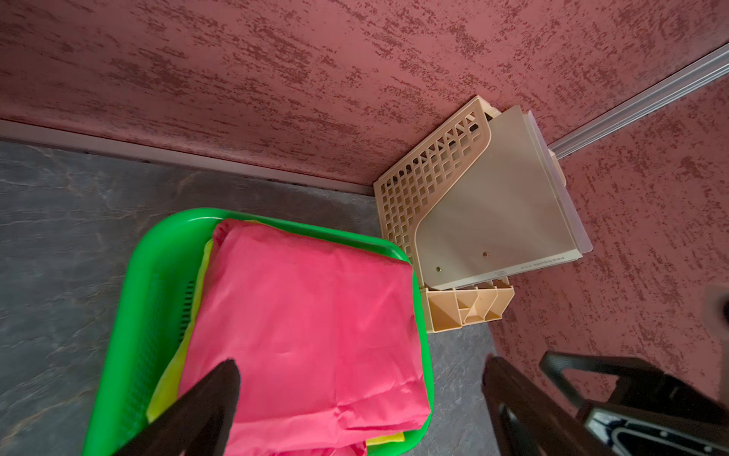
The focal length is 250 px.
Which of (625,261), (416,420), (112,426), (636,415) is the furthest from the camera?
(625,261)

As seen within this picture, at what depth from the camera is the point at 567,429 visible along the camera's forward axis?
0.203ft

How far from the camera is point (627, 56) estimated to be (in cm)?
40.1

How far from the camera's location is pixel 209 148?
1.345 ft

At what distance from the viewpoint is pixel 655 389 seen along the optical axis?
0.19 m

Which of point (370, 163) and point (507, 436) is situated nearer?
point (507, 436)

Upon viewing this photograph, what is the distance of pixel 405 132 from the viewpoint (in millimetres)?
471

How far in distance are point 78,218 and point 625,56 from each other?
2.579 feet

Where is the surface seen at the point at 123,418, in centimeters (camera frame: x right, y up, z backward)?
(-19.1, -14.4, -20.4)

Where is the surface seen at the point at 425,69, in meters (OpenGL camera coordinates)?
(0.087, 0.200, -0.351)

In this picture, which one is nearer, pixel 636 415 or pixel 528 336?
pixel 636 415

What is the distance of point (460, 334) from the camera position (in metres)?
0.61

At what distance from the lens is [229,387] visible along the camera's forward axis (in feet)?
0.29

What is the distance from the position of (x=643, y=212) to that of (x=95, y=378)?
89.5 cm

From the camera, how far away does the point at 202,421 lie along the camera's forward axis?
75mm

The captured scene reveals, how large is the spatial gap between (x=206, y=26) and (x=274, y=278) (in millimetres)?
247

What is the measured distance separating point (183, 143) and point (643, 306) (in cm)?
88.7

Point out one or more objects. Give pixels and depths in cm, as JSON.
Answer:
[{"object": "raincoat", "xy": [307, 334], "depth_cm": 26.9}, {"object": "basket", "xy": [130, 334], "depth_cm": 21.6}, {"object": "tall beige lattice file rack", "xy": [425, 189], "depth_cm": 47.7}]
